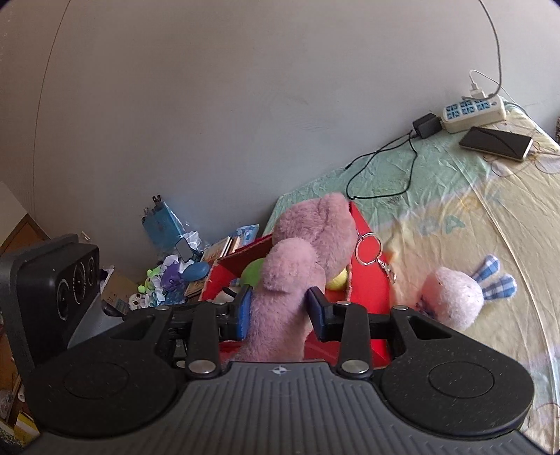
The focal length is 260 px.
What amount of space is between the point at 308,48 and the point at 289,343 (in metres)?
0.65

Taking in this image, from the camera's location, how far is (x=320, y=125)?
0.67 meters

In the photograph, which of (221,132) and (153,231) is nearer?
(221,132)

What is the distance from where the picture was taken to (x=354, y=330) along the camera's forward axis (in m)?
0.08

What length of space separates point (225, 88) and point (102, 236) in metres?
1.31

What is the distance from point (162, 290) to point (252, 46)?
0.96 m

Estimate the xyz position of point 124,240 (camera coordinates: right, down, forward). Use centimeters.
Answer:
(-92.0, 8.0, 133.6)

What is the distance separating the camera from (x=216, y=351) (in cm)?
6.3

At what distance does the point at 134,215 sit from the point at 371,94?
1.14 m

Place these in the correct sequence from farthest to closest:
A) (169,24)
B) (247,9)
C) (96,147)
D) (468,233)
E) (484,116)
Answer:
(96,147), (169,24), (247,9), (484,116), (468,233)

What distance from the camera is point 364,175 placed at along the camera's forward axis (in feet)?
2.04

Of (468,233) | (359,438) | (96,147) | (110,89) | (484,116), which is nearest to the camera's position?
(359,438)

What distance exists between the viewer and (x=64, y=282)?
0.09 m

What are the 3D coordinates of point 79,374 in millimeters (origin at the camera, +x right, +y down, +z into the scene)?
(-49, 36, 42)

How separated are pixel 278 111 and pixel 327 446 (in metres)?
0.73

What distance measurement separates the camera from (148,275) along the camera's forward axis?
1.18 meters

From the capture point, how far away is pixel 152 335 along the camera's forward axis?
0.219 feet

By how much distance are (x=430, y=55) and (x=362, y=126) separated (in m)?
0.28

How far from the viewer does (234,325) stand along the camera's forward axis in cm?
9.4

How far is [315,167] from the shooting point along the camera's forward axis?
76.3cm

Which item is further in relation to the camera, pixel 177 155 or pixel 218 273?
pixel 177 155

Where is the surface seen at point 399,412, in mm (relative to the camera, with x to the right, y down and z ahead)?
(24, 38, 39)
